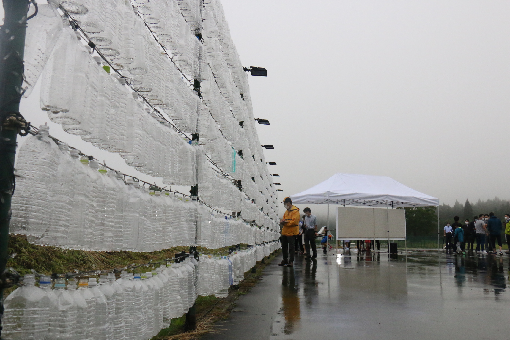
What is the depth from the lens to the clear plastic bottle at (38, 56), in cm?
170.3
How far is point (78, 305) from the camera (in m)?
1.840
